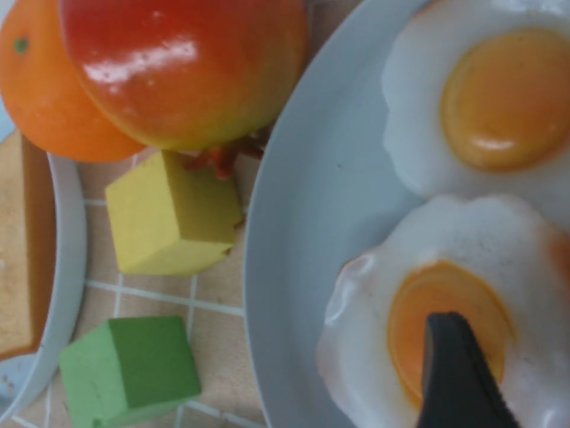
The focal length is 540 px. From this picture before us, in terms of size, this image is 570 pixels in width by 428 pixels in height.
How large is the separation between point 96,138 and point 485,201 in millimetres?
159

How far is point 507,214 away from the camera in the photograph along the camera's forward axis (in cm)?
12.7

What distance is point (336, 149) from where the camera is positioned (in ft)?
0.592

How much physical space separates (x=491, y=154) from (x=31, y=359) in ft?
0.854

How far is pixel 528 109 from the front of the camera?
0.139 m

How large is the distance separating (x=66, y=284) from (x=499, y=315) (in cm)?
20.9

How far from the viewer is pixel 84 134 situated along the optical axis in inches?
8.81

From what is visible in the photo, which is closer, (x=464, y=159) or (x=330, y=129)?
(x=464, y=159)

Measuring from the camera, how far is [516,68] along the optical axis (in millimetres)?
142

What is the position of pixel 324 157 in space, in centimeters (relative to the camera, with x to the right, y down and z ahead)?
(1.3, -1.9, 18.2)

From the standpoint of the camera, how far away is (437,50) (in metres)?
0.157

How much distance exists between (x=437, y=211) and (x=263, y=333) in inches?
2.95

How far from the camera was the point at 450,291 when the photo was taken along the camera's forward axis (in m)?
0.132

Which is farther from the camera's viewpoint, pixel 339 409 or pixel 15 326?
pixel 15 326

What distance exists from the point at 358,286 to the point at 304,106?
6.1 cm

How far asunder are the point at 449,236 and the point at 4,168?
256mm

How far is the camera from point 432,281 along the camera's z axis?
0.447 ft

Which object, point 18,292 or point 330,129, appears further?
point 18,292

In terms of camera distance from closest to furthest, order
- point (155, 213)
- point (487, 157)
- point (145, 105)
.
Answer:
point (487, 157), point (145, 105), point (155, 213)

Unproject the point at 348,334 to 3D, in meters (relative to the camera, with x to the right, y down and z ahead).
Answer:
(0.019, 0.036, 0.159)

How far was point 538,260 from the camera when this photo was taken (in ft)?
0.391

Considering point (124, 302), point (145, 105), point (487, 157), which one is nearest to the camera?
point (487, 157)

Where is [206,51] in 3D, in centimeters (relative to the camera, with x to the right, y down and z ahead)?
(-2.2, -4.5, 15.4)
